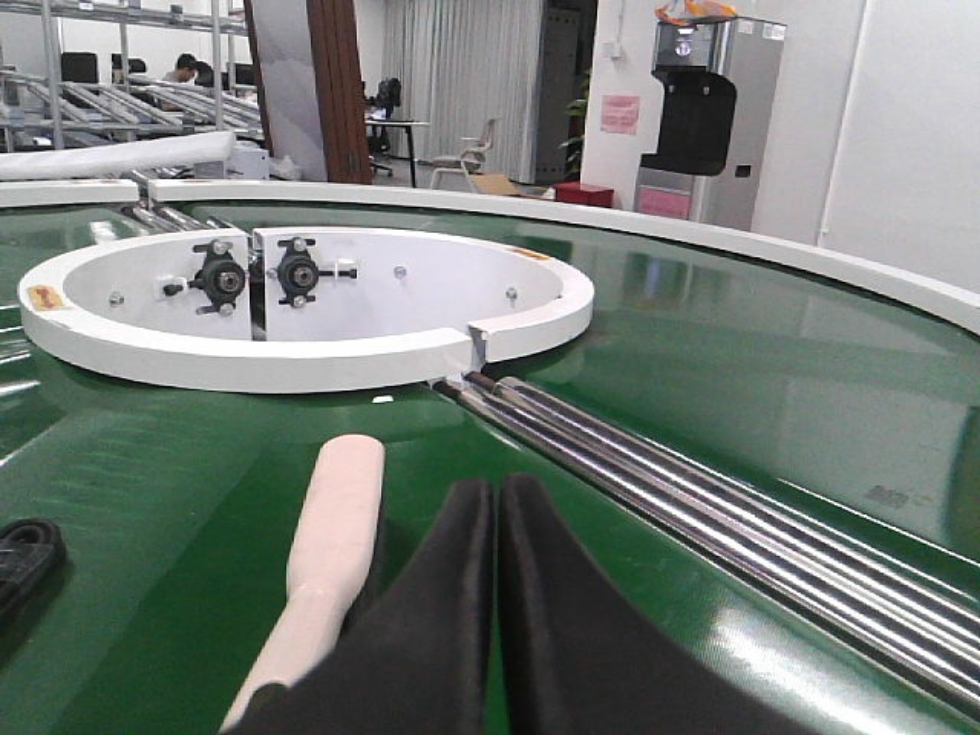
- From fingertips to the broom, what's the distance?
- 245 mm
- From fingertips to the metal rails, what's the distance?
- 416 mm
